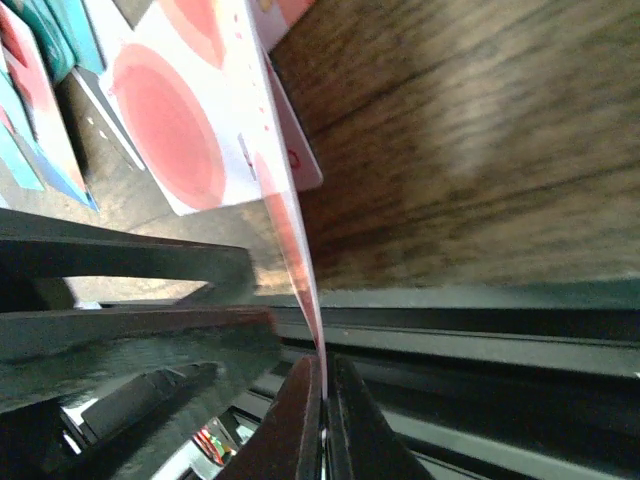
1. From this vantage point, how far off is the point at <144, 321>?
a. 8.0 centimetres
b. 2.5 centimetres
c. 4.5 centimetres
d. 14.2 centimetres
a
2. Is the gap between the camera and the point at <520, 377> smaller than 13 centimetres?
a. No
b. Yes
b
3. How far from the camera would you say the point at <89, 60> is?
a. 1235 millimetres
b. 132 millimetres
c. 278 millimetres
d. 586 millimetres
b
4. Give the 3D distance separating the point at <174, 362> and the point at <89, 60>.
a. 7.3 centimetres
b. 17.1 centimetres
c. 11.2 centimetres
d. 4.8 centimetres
c
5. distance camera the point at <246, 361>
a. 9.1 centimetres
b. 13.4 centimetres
a
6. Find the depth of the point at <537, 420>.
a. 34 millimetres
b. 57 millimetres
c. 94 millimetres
c
